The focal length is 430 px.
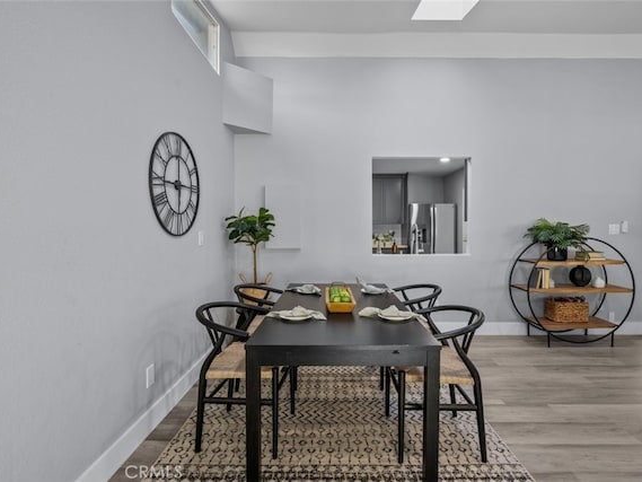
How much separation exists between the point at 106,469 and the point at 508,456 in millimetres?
2006

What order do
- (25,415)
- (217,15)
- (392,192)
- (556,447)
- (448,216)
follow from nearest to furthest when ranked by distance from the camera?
(25,415) → (556,447) → (217,15) → (448,216) → (392,192)

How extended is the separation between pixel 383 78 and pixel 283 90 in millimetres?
1101

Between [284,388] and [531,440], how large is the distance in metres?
1.65

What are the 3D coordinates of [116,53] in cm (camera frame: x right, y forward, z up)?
(-102, 218, 94)

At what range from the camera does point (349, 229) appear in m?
4.74

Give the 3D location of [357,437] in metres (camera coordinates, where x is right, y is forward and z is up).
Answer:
(0.21, 2.43, -1.12)

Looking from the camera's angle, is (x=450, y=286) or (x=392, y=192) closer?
(x=450, y=286)

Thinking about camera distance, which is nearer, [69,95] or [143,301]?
[69,95]

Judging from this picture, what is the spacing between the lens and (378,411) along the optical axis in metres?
2.76

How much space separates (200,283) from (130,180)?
1.42 meters

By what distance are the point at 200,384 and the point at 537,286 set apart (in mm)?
3612

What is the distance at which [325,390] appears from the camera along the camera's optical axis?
3.14 meters

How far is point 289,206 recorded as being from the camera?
4695 millimetres

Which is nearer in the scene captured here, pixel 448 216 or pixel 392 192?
pixel 448 216

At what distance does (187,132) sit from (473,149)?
305 centimetres

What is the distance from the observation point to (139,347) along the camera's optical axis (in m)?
2.45

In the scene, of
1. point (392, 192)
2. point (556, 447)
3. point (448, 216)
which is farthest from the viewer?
point (392, 192)

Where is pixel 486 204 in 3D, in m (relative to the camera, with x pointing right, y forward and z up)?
(1.84, 4.68, 0.40)

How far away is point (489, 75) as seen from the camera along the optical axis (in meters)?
4.65

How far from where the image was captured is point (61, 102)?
1725 mm

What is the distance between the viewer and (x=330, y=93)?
4.71 meters

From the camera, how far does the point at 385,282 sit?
473 centimetres
